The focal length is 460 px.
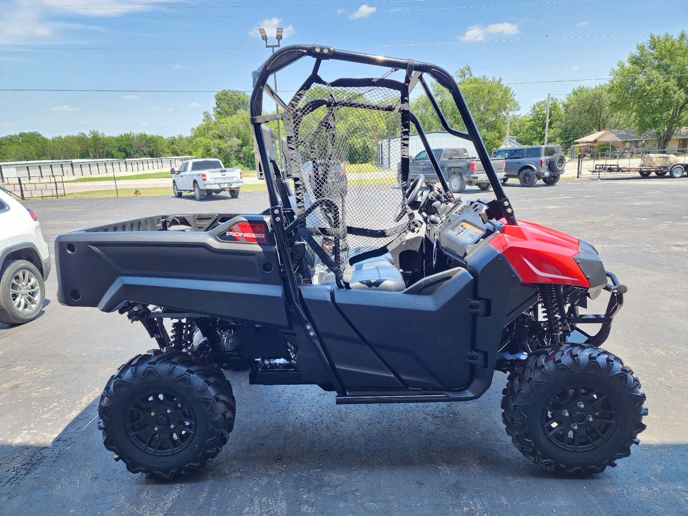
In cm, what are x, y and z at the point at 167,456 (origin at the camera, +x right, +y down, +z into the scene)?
(-101, 113, 260)

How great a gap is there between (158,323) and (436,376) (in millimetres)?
1879

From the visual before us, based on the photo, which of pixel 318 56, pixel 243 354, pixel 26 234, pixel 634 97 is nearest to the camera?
pixel 318 56

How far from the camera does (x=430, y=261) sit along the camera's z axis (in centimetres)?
338

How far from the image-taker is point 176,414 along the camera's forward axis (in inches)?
103

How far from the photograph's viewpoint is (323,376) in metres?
2.66

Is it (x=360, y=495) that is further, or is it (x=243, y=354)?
(x=243, y=354)

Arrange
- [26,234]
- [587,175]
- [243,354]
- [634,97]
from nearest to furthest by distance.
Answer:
[243,354] → [26,234] → [587,175] → [634,97]

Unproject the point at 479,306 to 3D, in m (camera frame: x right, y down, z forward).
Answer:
(0.73, 0.26, 2.45)

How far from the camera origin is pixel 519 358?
2836 millimetres

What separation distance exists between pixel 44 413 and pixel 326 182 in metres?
2.84

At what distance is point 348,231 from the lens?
111 inches

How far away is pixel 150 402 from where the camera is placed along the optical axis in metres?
2.61

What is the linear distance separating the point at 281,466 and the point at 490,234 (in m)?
1.85

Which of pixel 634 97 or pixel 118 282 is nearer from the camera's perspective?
pixel 118 282

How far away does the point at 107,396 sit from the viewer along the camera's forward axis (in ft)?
8.47

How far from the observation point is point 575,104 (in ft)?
255

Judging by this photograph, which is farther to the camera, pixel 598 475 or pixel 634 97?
pixel 634 97

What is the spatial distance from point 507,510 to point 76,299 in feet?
8.53

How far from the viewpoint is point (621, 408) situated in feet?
7.94

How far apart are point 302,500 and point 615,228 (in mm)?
10526

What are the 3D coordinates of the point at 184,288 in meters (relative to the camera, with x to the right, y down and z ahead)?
(-0.90, 0.17, 2.58)

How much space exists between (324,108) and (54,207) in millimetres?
21865
